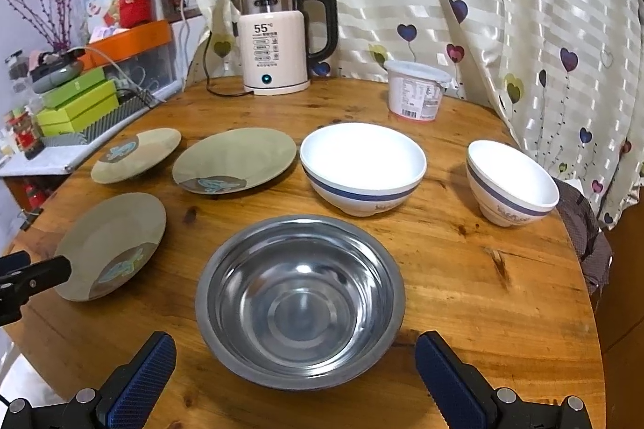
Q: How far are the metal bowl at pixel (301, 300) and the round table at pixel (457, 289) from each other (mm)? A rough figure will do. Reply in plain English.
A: Straight-line distance, the metal bowl to the round table: 130 millimeters.
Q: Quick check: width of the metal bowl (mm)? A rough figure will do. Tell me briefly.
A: The width of the metal bowl is 130 millimeters.
